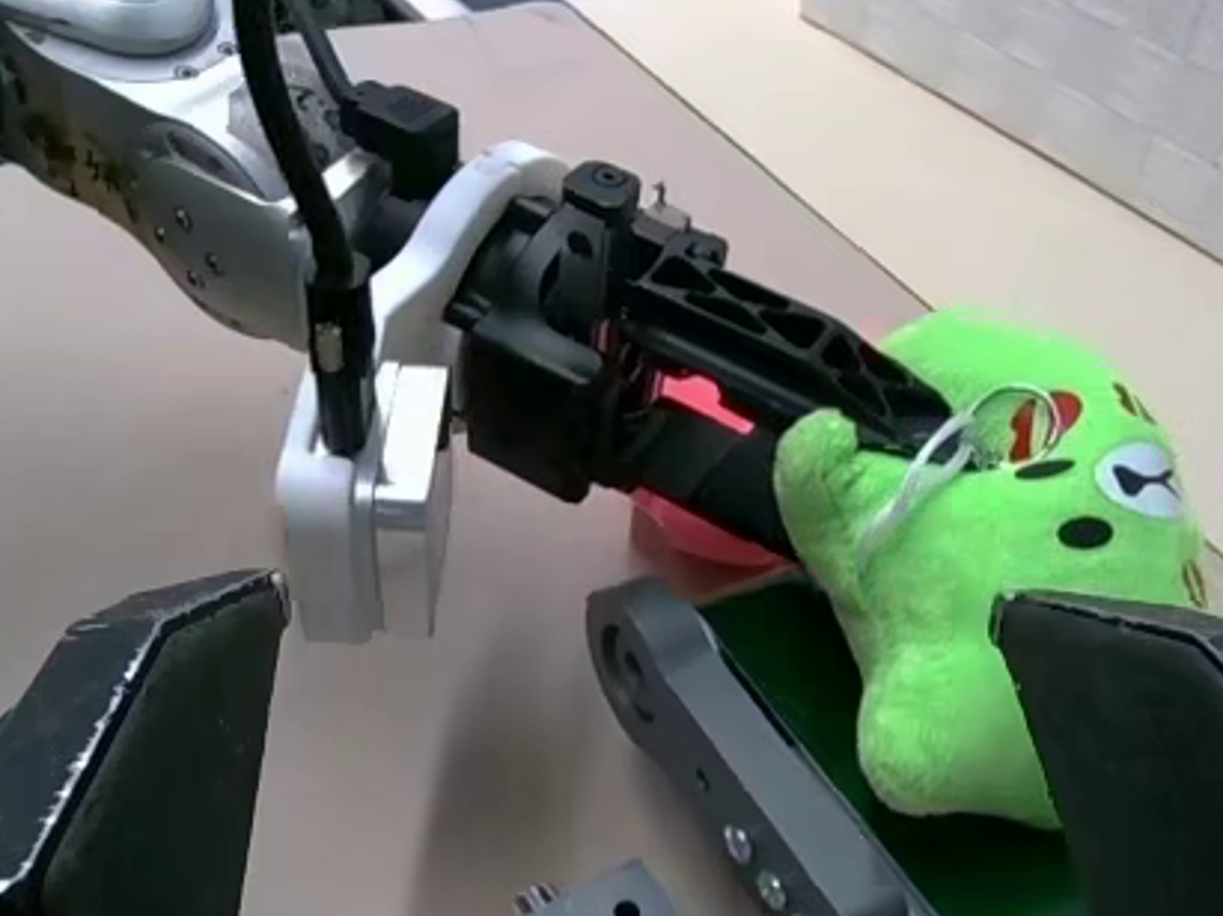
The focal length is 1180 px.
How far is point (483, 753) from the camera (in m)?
0.297
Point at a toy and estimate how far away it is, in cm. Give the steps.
Location: (1081, 510)
Edges: (840, 618), (1189, 507)
Apparent span = √((1189 - 840)² + (618 - 507)²) = 366 px
Physical span ≈ 7.1 cm
Distance from the camera = focal length · physical span / apparent span = 1180 · 7.1 / 366 = 22.9 cm
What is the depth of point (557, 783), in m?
0.291
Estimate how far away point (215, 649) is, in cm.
8.4
